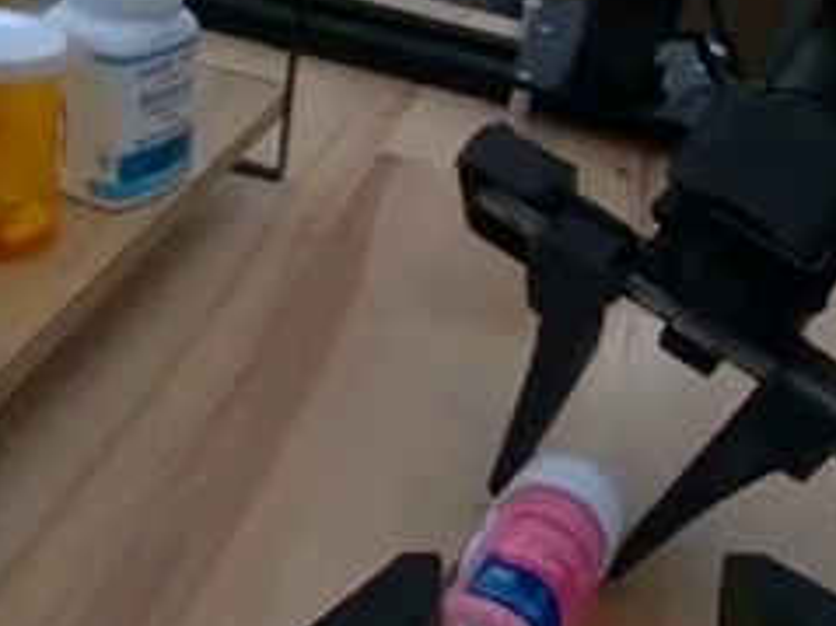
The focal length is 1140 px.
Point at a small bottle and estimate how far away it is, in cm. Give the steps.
Pixel: (536, 561)
Endpoints: (464, 562), (583, 615)
Span in the image = sqrt((583 - 464)**2 + (615 - 562)**2) = 130 px
Physical span ~ 3.5 cm
Distance = focal length * physical span / span in the image = 1140 * 3.5 / 130 = 30.7 cm
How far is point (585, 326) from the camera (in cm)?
34.1
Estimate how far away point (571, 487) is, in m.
0.326
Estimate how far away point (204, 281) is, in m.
0.447
